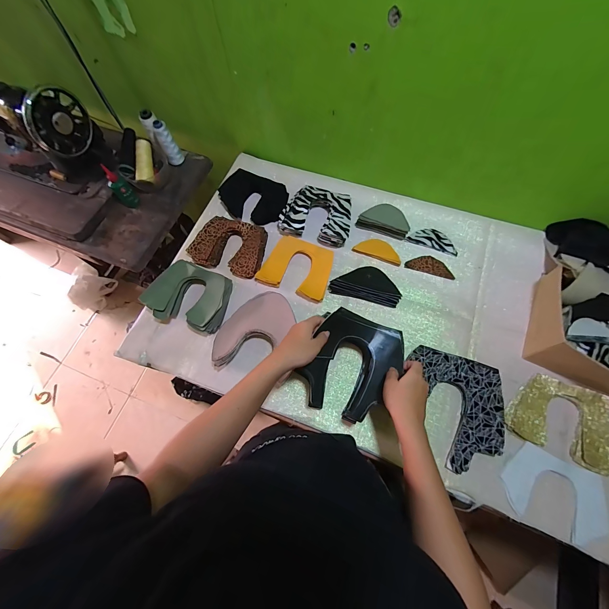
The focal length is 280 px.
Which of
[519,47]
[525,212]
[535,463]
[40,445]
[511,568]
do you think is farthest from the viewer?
[40,445]

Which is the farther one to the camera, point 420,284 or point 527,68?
point 420,284

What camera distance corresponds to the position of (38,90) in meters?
0.605

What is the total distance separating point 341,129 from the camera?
63.6cm

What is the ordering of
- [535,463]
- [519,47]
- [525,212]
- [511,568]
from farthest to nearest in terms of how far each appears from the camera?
1. [511,568]
2. [525,212]
3. [535,463]
4. [519,47]

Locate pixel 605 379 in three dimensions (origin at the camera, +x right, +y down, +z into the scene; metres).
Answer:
(0.508, 0.126, 0.478)

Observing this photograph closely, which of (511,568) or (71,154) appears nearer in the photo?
(71,154)

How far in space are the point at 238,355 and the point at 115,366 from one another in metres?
1.098

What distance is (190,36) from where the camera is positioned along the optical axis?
601mm

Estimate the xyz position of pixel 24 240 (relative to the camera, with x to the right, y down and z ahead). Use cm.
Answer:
(-172.0, -39.3, 174.2)

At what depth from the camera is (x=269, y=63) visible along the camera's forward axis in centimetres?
58.1

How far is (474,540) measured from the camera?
39.37 inches

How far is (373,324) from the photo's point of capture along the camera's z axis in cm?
52.7

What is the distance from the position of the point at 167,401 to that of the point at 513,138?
1.495 meters

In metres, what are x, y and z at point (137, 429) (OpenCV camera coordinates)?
(-0.762, 0.569, 1.291)

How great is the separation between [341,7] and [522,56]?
294mm

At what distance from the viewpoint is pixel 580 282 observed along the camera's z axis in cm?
51.2

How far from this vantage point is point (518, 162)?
57.0 cm

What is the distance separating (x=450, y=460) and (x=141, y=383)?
132.5 centimetres

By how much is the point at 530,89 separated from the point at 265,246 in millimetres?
562

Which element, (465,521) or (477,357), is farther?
(465,521)

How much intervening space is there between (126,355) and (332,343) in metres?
0.444

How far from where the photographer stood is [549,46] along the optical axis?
42.0 centimetres
